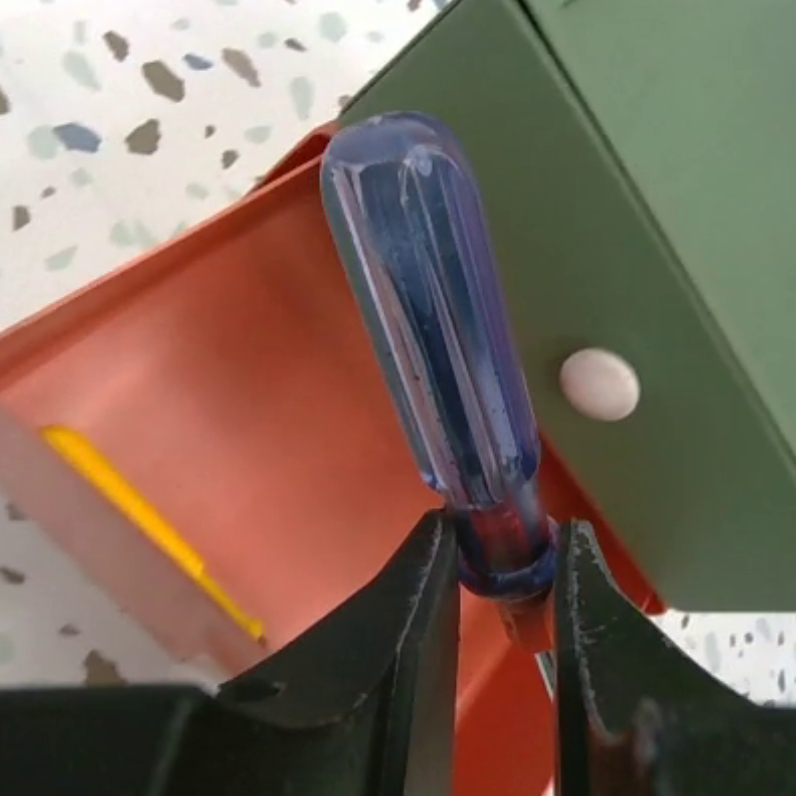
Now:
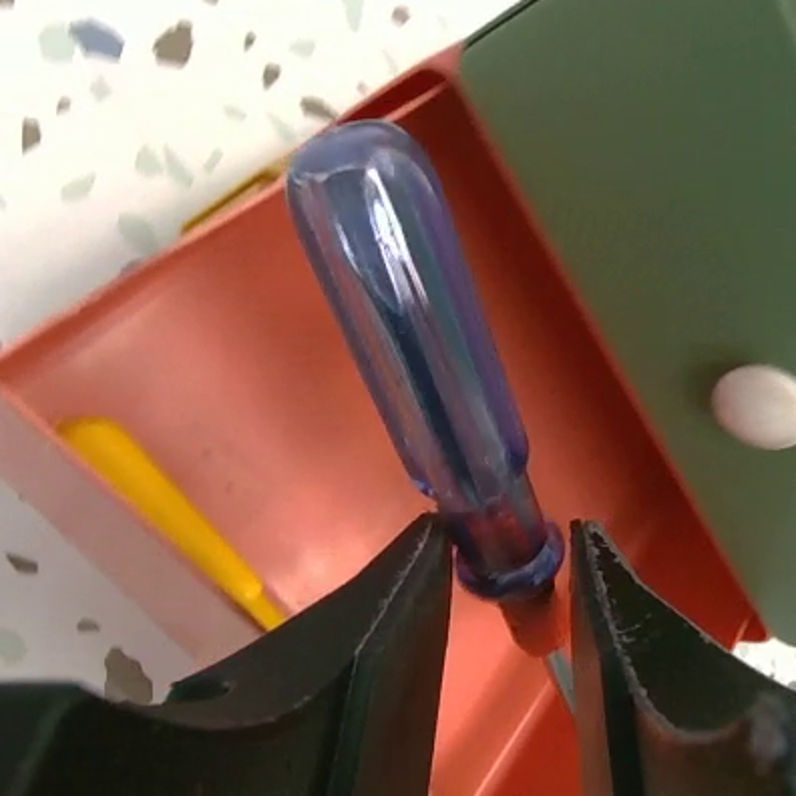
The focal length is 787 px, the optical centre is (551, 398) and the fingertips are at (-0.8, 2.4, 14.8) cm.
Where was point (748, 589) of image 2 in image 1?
[643, 568]
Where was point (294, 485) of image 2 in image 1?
[250, 500]
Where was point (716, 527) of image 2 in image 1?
[593, 502]
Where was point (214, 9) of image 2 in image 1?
[178, 107]
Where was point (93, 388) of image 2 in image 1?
[71, 400]
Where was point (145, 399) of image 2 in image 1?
[112, 421]
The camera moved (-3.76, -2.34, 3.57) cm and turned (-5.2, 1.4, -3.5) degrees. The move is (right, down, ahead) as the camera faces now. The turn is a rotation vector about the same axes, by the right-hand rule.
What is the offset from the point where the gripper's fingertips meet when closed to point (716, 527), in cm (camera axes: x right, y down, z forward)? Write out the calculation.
Same point in image 1: (593, 502)
Lens distortion: small
Corrected for the turn = (593, 502) rotated by (5.2, -1.4, 3.5) degrees = (569, 432)
Parallax in x = 569 − 716 = -147 px
Pixels from centre = 569 − 551 = 18 px
Depth = (focal length × move right − pixels from centre × move ahead) ÷ parallax = (787 × (-3.76) − 18 × 3.57) ÷ (-147) = (-2959.12 − 64.26) ÷ (-147) = -3023.38 ÷ (-147) = 20.6 cm
Right of the camera = (x − centre x) × depth ÷ focal length = (716 − 551) × 20.6 ÷ 787 = 4.3 cm
Down from the camera = (y − centre y) × depth ÷ focal length = (527 − 398) × 20.6 ÷ 787 = 3.4 cm
From the fingertips = (right, down, depth) − fingertips = (4.3, 3.4, 20.6) − (-0.8, 2.4, 14.8) = (5.1, 1.0, 5.8) cm
Between the fingers? no
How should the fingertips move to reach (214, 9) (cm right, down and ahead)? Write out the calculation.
Same point in image 1: (178, 107)
Lens distortion: small
Corrected for the turn = (178, 107) rotated by (5.2, -1.4, 3.5) degrees = (160, -6)
Parallax in x = 160 − 214 = -54 px
Pixels from centre = 160 − 551 = -391 px
Depth = (focal length × move right − pixels from centre × move ahead) ÷ parallax = (787 × (-3.76) − (-391) × 3.57) ÷ (-54) = (-2959.12 − (-1395.87)) ÷ (-54) = -1563.25 ÷ (-54) = 28.9 cm
Right of the camera ≈ -12.6 cm
Down from the camera ≈ -14.5 cm
From the fingertips = (right, down, depth) − fingertips = (-12.6, -14.5, 28.9) − (-0.8, 2.4, 14.8) = (-11.8, -16.9, 14.1) cm
Between the fingers? no
